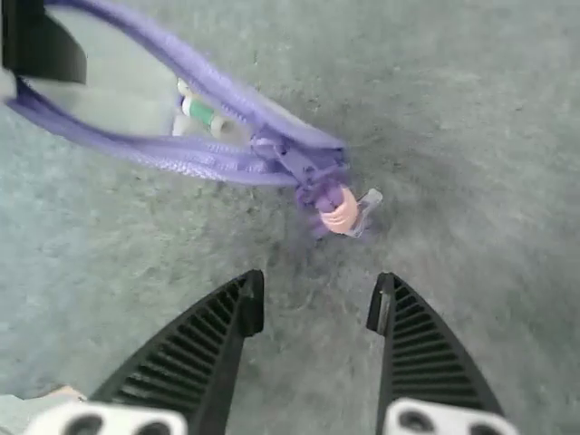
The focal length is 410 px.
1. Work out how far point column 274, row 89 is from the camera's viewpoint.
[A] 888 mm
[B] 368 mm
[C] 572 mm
B
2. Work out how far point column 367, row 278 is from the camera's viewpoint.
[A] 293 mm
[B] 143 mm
A
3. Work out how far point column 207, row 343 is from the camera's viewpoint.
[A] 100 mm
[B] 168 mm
A
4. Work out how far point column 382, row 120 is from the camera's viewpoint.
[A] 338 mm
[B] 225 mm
A
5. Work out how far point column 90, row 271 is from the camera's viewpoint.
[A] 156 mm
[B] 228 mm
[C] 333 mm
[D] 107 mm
C
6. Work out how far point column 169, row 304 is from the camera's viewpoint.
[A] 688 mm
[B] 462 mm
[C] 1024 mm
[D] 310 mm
D
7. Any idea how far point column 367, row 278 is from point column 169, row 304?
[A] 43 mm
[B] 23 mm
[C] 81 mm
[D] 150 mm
D
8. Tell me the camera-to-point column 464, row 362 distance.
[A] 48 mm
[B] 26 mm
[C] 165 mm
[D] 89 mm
D
